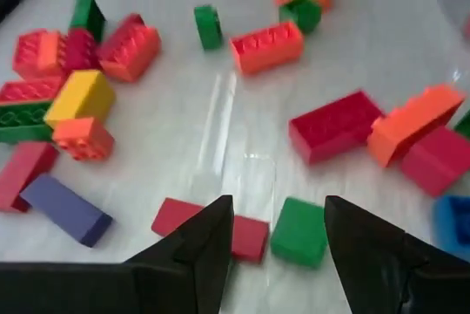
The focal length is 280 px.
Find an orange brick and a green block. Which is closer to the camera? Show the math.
Orange brick: at (426, 112), depth ≈ 18.8 cm
Green block: at (298, 238), depth ≈ 16.0 cm
Comparison: 16.0 < 18.8
Closer to the camera: green block
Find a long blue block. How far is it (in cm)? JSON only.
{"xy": [72, 213], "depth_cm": 20.3}
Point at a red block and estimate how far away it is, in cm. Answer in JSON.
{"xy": [444, 155], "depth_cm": 17.3}
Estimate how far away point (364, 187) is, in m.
0.201
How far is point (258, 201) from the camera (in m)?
0.205
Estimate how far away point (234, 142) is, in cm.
23.7
